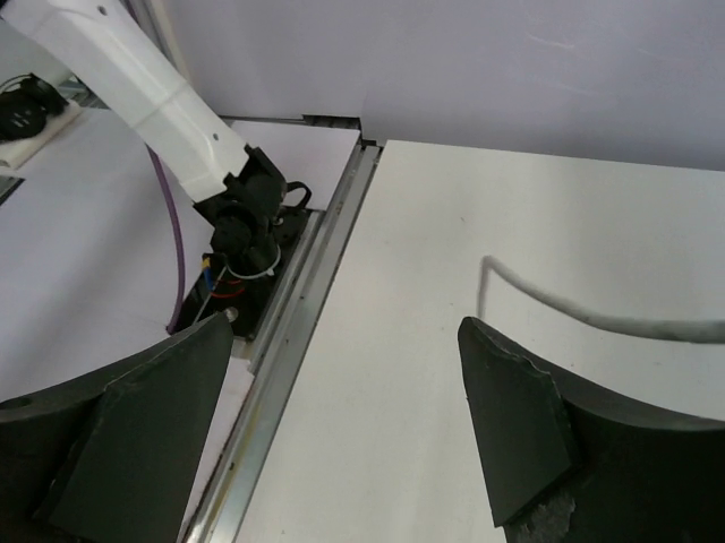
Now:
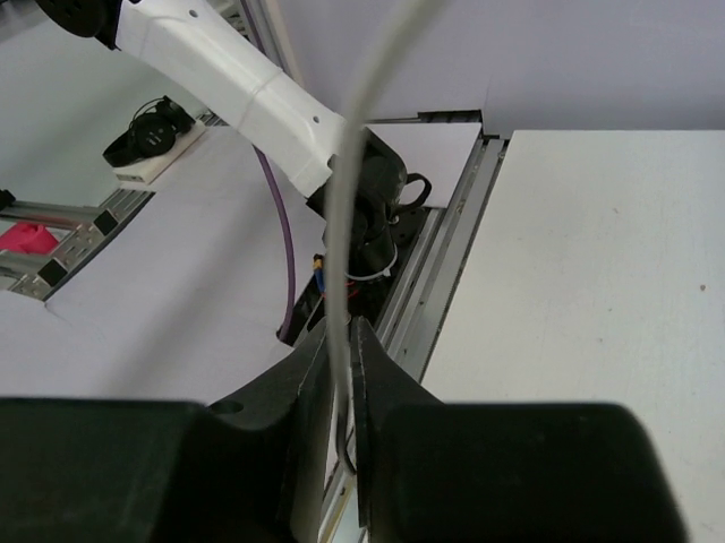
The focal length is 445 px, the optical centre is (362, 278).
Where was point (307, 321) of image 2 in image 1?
[198, 315]
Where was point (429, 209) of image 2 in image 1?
[311, 211]
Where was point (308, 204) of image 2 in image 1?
[196, 207]
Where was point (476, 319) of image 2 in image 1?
[347, 312]
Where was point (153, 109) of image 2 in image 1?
[16, 86]
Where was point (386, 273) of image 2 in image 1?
[270, 272]
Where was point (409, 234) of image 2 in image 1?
[291, 235]
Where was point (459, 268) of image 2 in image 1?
[335, 267]
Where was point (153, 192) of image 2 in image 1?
[22, 179]
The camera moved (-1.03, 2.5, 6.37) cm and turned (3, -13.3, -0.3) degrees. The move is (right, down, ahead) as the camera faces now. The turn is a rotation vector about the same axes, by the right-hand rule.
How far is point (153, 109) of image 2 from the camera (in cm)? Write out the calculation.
In image 1: (16, 86)
Lens distortion: small
Corrected for the turn = (16, 86) rotated by (-3, 13.3, 0.3) degrees = (164, 135)
Shift in y = 135 - 109 = 26 px
Pixels from centre = 135 - 278 = -143 px
Depth = (focal length * move down - pixels from centre * move ahead) / shift = (445 * 2.5 - (-143) * 6.37) / 26 = (1112.5 - (-910.91)) / 26 = 2023.41 / 26 = 77.8 cm
